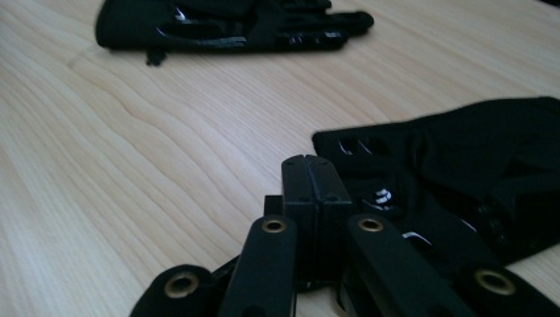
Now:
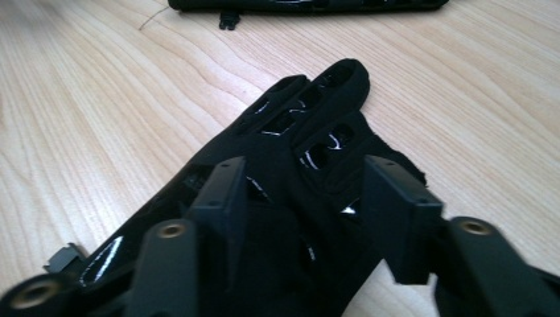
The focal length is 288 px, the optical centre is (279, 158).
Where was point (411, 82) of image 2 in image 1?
[312, 111]
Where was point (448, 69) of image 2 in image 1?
[344, 99]
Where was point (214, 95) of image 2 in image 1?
[135, 126]
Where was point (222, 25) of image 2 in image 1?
[149, 62]
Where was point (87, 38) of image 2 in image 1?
[14, 74]
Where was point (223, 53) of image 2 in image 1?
[148, 87]
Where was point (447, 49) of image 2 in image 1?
[344, 82]
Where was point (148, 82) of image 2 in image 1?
[73, 114]
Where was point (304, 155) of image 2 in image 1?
moved
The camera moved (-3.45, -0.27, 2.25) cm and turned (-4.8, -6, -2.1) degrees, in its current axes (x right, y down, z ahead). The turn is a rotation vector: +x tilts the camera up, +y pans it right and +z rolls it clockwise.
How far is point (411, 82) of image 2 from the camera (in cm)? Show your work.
In image 1: (312, 111)
Lens distortion: small
Corrected for the turn = (312, 111) rotated by (4.8, 6, 2.1) degrees = (346, 87)
Parallax in x = 346 - 411 = -65 px
Pixels from centre = 346 - 279 = 67 px
Depth = (focal length * move right - pixels from centre * move ahead) / parallax = (288 * (-3.45) - 67 * 2.25) / (-65) = (-993.6 - 150.75) / (-65) = -1144.35 / (-65) = 17.6 cm
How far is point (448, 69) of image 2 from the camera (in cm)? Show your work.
In image 1: (344, 99)
Lens distortion: small
Corrected for the turn = (344, 99) rotated by (4.8, 6, 2.1) degrees = (381, 74)
Parallax in x = 381 - 448 = -67 px
Pixels from centre = 381 - 279 = 102 px
Depth = (focal length * move right - pixels from centre * move ahead) / parallax = (288 * (-3.45) - 102 * 2.25) / (-67) = (-993.6 - 229.5) / (-67) = -1223.1 / (-67) = 18.3 cm
